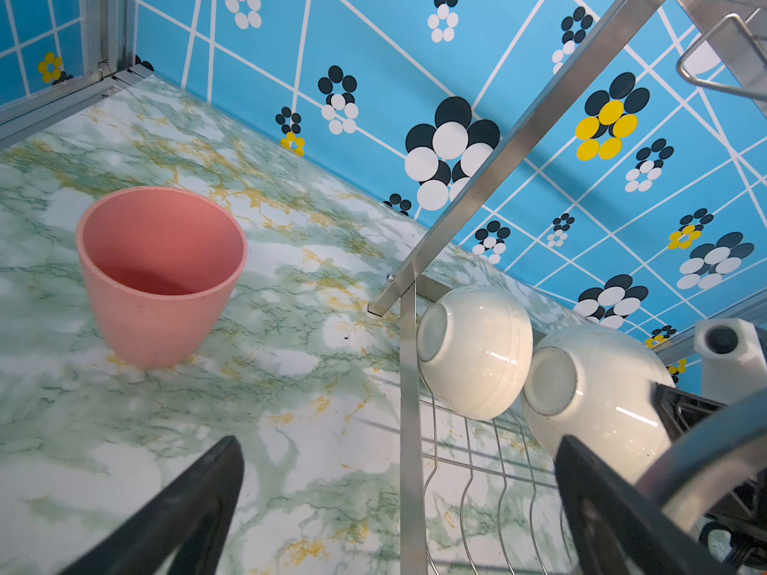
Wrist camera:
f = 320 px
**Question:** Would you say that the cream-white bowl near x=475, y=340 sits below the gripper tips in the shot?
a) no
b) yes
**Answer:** a

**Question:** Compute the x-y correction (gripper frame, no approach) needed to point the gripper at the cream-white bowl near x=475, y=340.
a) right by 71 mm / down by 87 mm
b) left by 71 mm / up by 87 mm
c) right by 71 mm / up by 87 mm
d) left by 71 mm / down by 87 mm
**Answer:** a

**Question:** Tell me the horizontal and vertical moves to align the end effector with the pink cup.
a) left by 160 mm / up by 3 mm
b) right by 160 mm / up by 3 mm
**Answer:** a

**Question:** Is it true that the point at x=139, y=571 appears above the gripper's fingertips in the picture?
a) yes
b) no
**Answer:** b

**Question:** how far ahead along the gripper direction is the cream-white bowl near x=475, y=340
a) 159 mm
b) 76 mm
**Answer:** a

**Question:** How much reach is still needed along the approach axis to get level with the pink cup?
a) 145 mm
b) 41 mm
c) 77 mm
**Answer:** a

